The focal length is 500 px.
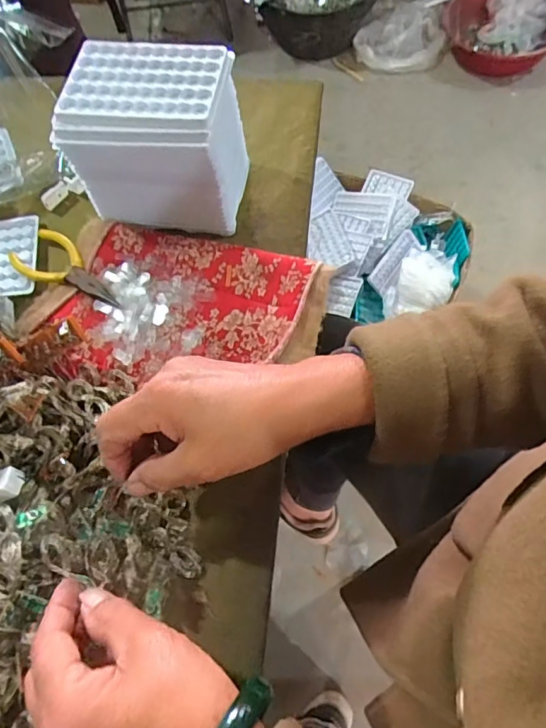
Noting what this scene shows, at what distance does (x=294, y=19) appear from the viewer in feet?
4.756

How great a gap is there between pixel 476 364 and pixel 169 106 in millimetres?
286

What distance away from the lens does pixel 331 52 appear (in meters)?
1.572

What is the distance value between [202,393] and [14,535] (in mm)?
160

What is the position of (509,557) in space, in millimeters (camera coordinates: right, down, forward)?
(107, 87, 228)

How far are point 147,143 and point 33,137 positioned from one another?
248 millimetres

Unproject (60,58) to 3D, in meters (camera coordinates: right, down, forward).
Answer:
(-0.226, -0.324, 0.533)

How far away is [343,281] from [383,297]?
0.260 feet

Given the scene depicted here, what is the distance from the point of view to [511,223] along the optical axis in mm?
1264

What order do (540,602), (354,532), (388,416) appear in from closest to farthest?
(540,602)
(388,416)
(354,532)

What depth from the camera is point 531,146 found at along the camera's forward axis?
1.384 m

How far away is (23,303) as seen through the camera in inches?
17.66

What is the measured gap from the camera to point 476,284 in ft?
3.888

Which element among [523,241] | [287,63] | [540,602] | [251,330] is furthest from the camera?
[287,63]

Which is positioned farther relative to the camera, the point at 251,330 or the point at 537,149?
the point at 537,149

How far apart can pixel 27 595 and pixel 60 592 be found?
0.180ft

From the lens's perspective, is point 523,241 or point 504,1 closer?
point 523,241

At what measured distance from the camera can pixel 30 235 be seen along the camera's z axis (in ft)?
1.554

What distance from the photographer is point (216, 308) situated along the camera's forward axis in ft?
1.377

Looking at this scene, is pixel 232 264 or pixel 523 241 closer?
pixel 232 264

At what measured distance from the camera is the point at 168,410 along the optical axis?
0.271 metres

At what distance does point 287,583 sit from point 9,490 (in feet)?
2.465

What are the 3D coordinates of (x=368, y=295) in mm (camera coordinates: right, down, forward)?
(179, -128, 942)
